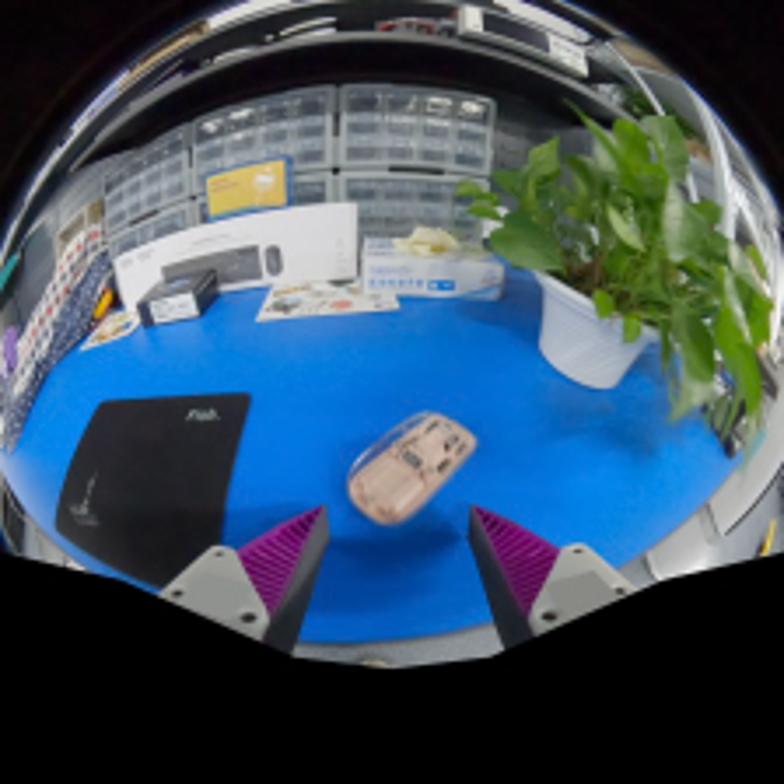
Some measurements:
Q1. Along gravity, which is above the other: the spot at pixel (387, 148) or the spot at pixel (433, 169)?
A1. It's the spot at pixel (387, 148).

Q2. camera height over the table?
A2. It's 8.0 in up.

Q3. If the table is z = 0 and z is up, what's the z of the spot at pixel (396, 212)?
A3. Its height is 4.5 in.

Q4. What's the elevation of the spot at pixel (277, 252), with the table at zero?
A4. It's 2.6 in up.

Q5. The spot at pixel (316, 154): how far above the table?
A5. Its height is 9.4 in.

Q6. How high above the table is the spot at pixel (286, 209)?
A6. It's 5.6 in up.

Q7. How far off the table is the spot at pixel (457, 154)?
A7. Its height is 9.6 in.

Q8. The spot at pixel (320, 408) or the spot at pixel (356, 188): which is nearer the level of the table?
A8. It's the spot at pixel (320, 408).

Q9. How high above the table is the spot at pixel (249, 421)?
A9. It's 0.0 in up.

